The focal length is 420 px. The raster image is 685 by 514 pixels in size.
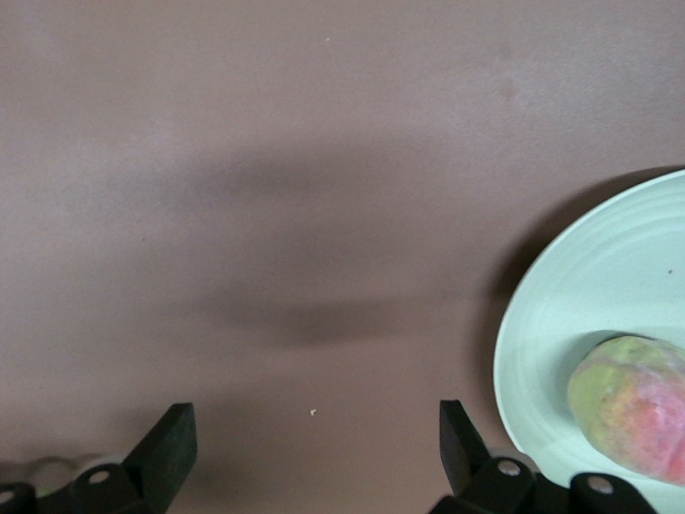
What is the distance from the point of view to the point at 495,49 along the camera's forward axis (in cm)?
22.8

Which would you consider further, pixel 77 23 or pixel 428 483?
pixel 428 483

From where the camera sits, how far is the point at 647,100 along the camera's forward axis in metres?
0.22

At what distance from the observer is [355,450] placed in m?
0.31

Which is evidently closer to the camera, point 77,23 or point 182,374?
point 77,23

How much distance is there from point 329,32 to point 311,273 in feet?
0.48

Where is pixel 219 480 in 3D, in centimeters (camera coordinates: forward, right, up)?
(33.1, -10.1, -17.8)

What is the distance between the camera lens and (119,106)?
0.27 m

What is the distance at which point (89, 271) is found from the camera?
0.983ft

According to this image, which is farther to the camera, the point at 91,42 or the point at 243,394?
the point at 243,394

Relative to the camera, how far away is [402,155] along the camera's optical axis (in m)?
0.25

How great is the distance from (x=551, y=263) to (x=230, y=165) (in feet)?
0.67

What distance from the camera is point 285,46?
0.24 meters

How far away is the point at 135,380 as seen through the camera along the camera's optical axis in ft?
1.04

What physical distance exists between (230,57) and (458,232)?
0.572 ft

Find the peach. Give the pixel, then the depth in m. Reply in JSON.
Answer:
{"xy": [634, 405], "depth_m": 0.212}

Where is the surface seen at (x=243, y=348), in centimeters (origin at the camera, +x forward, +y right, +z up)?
(29.8, -7.3, -6.5)

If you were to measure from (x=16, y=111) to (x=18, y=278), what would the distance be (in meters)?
0.12
